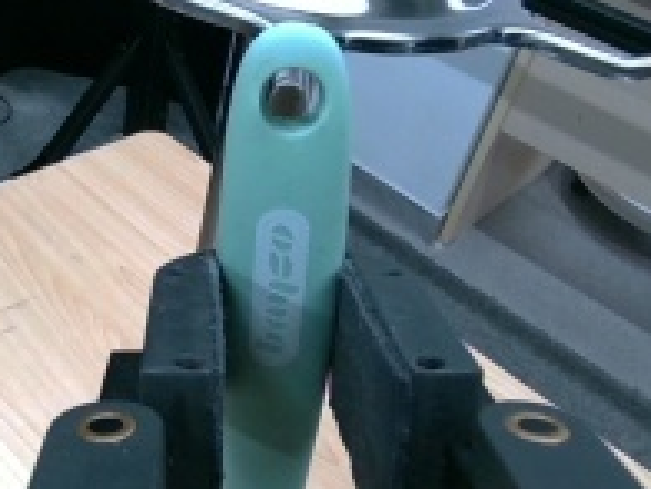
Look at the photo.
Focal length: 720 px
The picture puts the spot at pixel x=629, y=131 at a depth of 58.4 inches.
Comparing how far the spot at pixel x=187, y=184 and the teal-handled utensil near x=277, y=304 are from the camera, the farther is the spot at pixel x=187, y=184.
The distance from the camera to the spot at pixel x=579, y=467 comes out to 2.6 inches.
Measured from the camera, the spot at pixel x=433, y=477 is 3.1 inches away.
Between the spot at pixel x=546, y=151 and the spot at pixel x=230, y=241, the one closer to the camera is the spot at pixel x=230, y=241.
